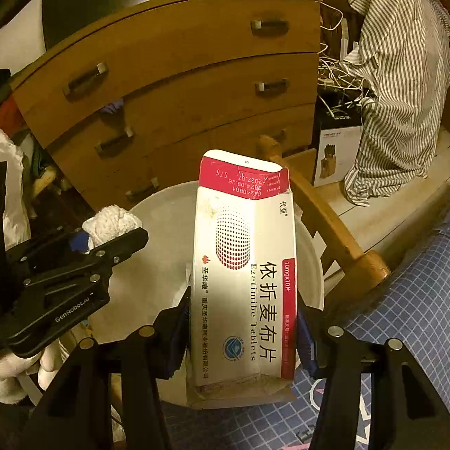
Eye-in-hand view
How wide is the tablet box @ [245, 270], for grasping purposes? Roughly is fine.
2 in
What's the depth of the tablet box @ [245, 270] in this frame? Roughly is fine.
4 in
